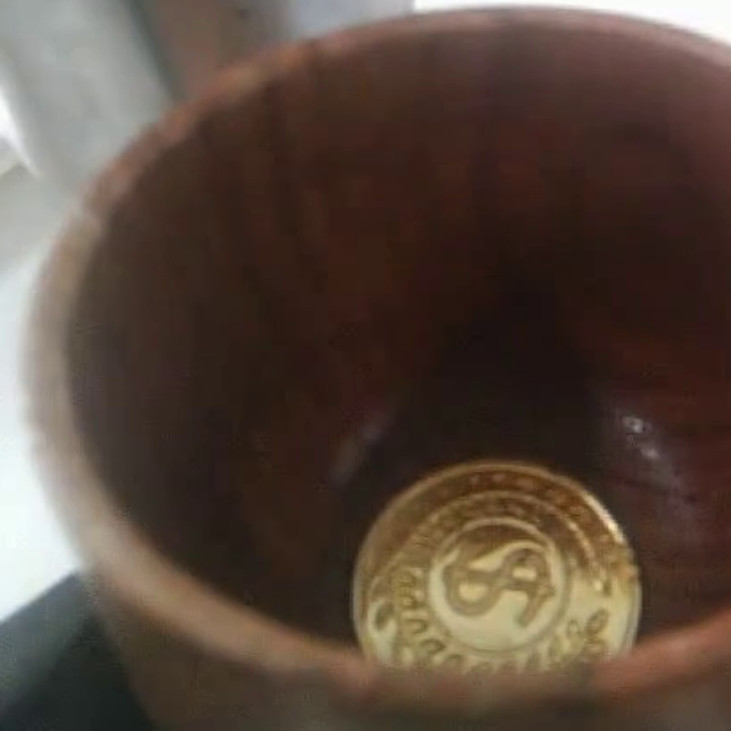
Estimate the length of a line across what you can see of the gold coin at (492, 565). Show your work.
Actual span ≈ 3.6 cm
Edge pixels: (357, 565), (634, 565)
Span in pixels = 634 − 357 = 277 px
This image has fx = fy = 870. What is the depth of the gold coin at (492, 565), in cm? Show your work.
Distance from the camera = focal length × actual span ÷ span in pixels = 870 × 3.6 ÷ 277 = 11.3 cm
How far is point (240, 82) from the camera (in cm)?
9.0
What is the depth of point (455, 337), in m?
0.121
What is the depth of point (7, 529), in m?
0.135
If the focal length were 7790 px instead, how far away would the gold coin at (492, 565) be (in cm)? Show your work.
Distance from the camera = focal length × actual span ÷ span in pixels = 7790 × 3.6 ÷ 277 = 101.2 cm
